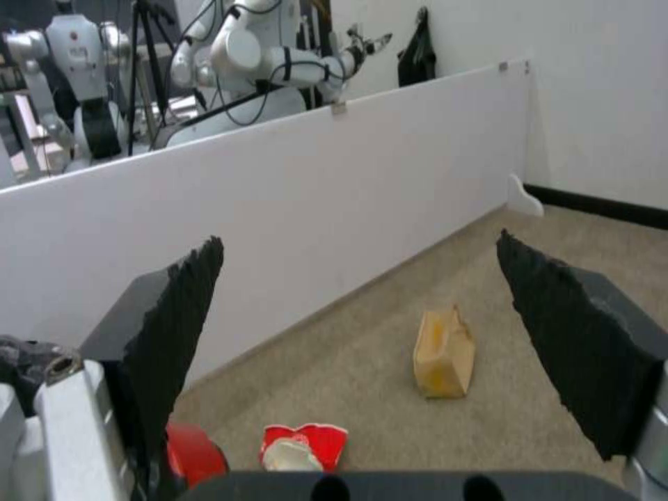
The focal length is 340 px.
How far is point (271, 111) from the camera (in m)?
1.16
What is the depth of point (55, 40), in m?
2.13
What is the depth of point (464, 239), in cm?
116.2
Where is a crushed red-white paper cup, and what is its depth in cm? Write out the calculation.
Location: (312, 447)
Edge pixels: (261, 447), (343, 448)
Size in the image = √((343 − 261)² + (448 − 447)²) = 82 px
Physical size ≈ 14.8 cm
Distance = focal length × physical size ÷ size in the image = 340 × 14.8 ÷ 82 = 61.4 cm
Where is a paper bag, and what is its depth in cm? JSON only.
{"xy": [444, 353], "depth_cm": 64.6}
